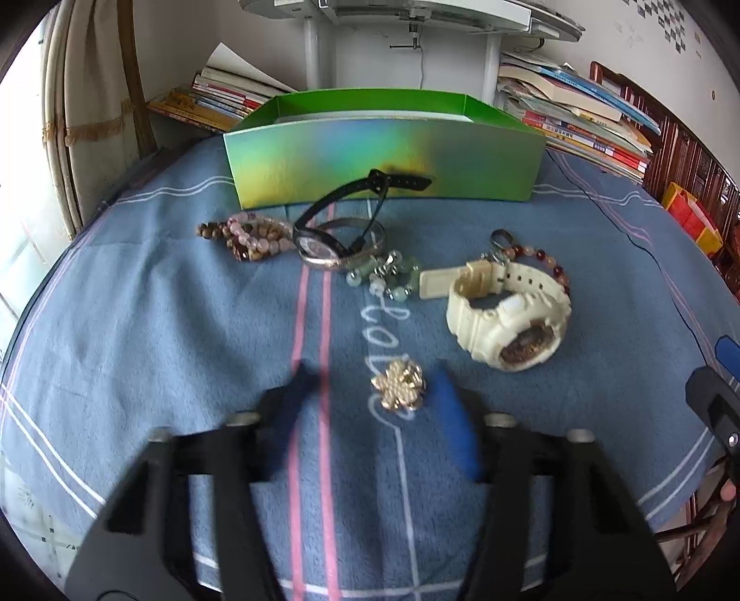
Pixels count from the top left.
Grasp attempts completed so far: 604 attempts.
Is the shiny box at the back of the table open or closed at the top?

Open at the top

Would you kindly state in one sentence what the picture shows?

The picture shows a gripper facing a cloth-covered table on which jewellery, watches and a box have been placed.

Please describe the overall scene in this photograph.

A table covered with a blue cloth bearing pink and white lines holds watches, beaded bracelets and a small flower-shaped metallic ornament. A shiny green box stands behind them, with stacks of books and papers further back. The dark jaws of a gripper appear blurred in the foreground.

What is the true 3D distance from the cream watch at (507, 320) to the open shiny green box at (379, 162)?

6.3 in.

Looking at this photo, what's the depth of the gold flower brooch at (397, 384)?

4.6 in.

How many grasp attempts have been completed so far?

604 attempts

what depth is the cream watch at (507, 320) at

4.2 in.

